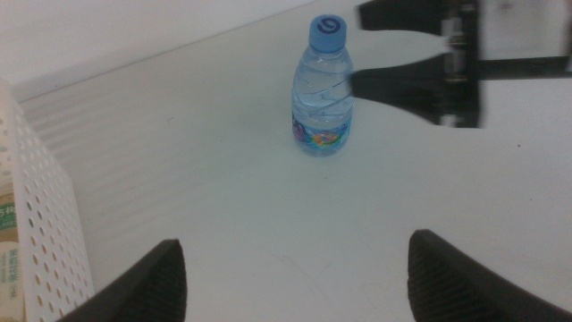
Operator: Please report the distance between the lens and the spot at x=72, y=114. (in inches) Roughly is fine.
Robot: 20in
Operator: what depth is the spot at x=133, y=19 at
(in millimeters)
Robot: 506mm
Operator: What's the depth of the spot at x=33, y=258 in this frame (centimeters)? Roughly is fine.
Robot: 27cm
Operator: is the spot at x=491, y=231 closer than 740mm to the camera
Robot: yes
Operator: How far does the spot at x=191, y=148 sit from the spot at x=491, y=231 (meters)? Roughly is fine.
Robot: 0.33m
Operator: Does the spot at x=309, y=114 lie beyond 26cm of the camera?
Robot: yes
